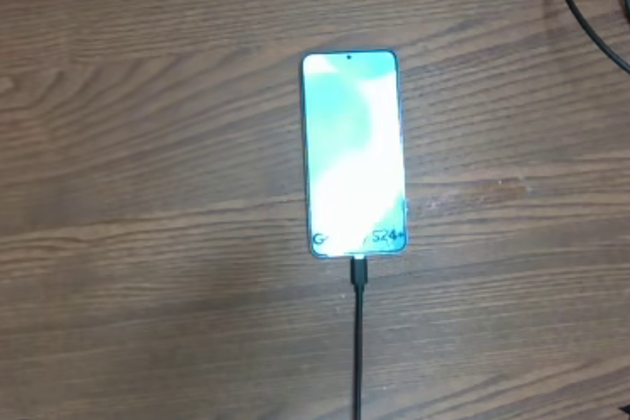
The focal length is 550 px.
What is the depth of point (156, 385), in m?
0.431
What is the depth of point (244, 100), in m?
0.429
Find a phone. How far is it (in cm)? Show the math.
Position in the image: (351, 93)
Endpoints: (348, 51), (359, 254)
Apparent span = sqrt((359 - 348)**2 + (254 - 51)**2) = 203 px
Real span ~ 15.6 cm
Distance from the camera = focal length * real span / apparent span = 550 * 15.6 / 203 = 42.3 cm
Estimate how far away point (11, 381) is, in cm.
42.8
